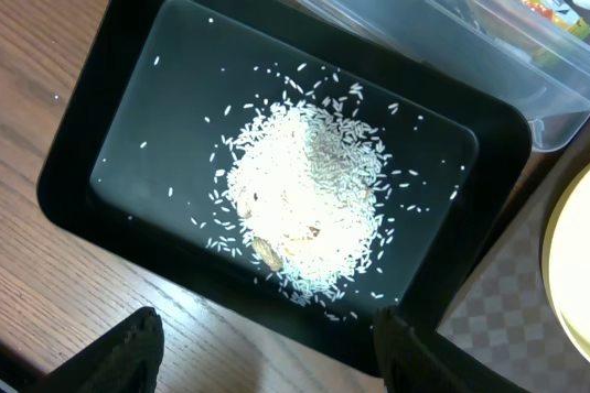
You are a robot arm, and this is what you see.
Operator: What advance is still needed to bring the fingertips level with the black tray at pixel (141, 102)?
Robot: 19.5 cm
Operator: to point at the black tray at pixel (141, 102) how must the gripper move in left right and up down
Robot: left: 9.0 cm and up: 2.0 cm
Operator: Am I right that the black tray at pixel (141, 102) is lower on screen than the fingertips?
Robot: no
